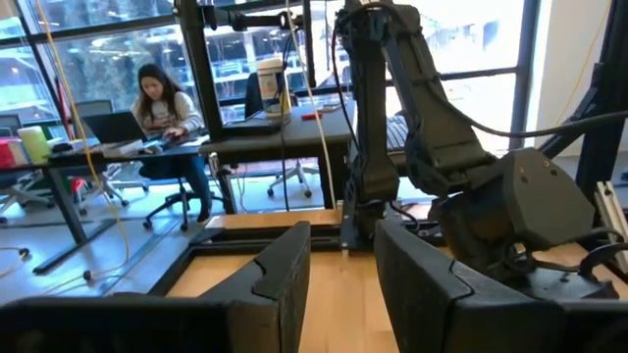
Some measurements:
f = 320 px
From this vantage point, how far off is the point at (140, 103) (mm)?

2197mm.

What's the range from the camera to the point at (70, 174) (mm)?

2649mm.

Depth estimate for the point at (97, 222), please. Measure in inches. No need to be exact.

105in.

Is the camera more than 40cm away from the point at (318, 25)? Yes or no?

Yes.

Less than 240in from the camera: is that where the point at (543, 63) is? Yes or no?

Yes.

